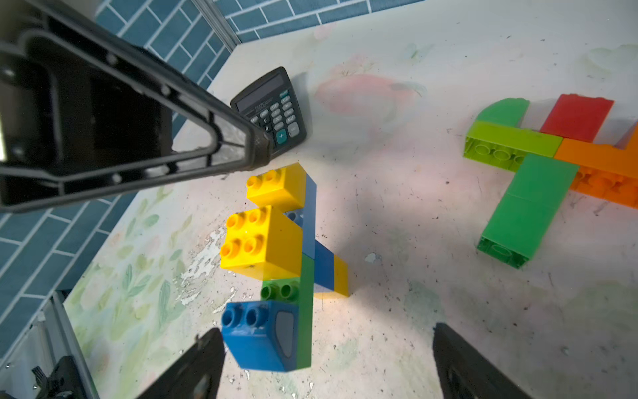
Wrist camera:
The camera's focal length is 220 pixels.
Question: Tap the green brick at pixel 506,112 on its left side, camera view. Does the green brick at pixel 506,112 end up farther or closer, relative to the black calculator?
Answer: Farther

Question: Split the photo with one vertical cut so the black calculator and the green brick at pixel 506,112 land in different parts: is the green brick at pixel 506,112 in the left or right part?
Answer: Right

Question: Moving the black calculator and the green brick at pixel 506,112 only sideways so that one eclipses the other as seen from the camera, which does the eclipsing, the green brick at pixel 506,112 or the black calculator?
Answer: The green brick

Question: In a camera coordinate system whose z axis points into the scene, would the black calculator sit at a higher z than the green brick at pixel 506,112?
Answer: Yes

